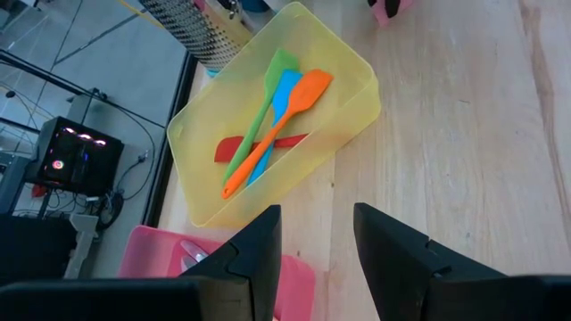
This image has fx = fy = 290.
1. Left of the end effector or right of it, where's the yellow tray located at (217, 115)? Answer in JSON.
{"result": "left"}
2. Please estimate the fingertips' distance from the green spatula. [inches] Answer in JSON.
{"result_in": 11.8}
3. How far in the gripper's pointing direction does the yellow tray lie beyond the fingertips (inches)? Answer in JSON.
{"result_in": 12.4}
